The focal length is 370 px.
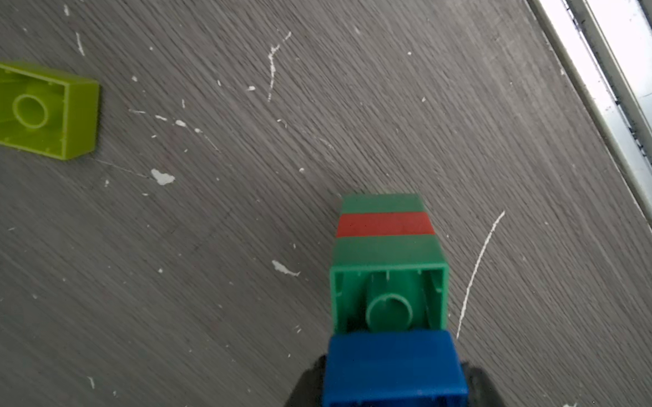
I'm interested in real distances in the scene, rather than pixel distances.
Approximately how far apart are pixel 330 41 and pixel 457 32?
0.201ft

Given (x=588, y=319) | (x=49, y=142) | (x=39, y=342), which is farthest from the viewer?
(x=39, y=342)

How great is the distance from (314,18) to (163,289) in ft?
0.52

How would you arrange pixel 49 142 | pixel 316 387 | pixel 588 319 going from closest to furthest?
pixel 316 387, pixel 49 142, pixel 588 319

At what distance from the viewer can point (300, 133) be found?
0.19m

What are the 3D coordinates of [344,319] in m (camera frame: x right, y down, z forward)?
(0.006, 0.030, 0.107)

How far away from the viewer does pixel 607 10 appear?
156 millimetres

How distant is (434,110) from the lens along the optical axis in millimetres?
180

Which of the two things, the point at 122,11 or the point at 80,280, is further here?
the point at 80,280

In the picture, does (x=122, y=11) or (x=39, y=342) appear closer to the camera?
(x=122, y=11)

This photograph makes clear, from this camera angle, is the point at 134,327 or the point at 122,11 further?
the point at 134,327

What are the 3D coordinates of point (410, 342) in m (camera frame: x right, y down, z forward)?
(0.021, 0.032, 0.090)

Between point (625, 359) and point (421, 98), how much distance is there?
0.20m

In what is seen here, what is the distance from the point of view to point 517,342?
21.6 cm

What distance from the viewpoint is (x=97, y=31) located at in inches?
7.32

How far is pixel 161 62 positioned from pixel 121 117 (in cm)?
3.3

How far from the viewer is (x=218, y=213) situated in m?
0.21

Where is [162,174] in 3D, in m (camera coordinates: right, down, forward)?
(-0.080, -0.015, 0.204)

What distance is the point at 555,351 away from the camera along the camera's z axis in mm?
215

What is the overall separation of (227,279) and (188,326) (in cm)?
3.7

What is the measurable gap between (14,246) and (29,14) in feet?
0.36

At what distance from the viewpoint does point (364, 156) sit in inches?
7.50

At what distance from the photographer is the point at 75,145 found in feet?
0.61
